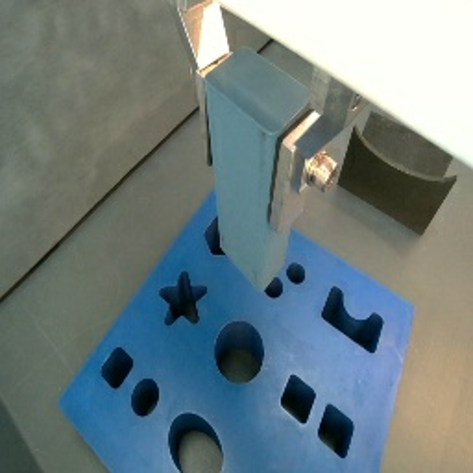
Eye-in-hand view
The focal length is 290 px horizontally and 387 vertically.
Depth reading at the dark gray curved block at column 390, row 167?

13.9 in.

